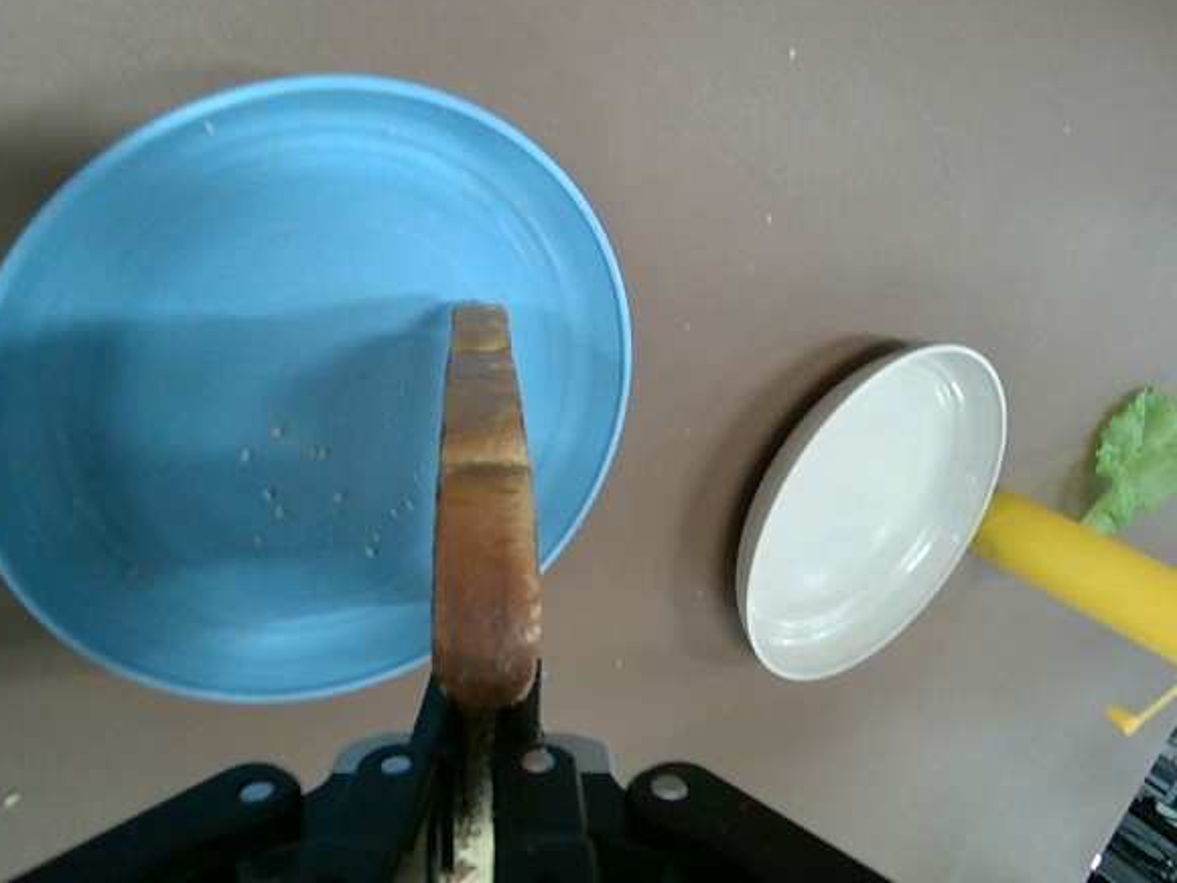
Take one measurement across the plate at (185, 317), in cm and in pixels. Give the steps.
Real span ≈ 19.5 cm
Edge pixels: (18, 595), (566, 176)
Span in pixels = √((566 - 18)² + (595 - 176)²) = 690 px
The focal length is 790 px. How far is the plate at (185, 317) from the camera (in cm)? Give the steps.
Distance = focal length · real span / span in pixels = 790 · 19.5 / 690 = 22.3 cm
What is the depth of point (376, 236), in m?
0.24
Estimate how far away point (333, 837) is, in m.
0.10
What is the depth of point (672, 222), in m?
0.31
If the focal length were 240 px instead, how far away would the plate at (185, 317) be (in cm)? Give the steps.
Distance = focal length · real span / span in pixels = 240 · 19.5 / 690 = 6.8 cm
